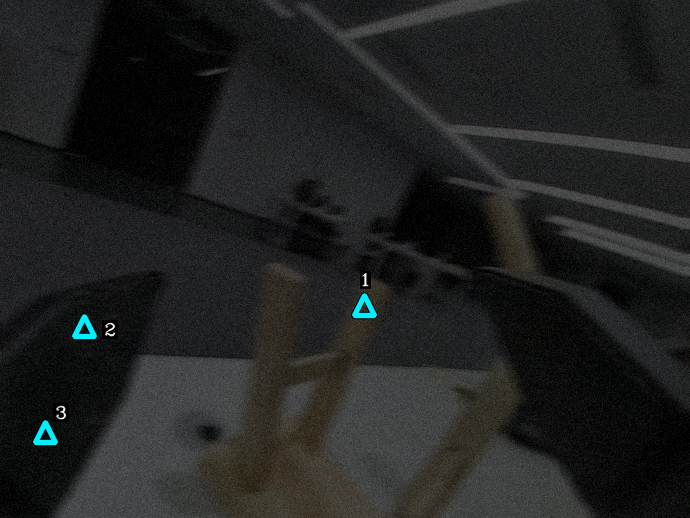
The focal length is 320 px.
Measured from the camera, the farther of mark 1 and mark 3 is mark 1.
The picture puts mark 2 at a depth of 0.064 metres.
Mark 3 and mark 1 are 0.294 metres apart.
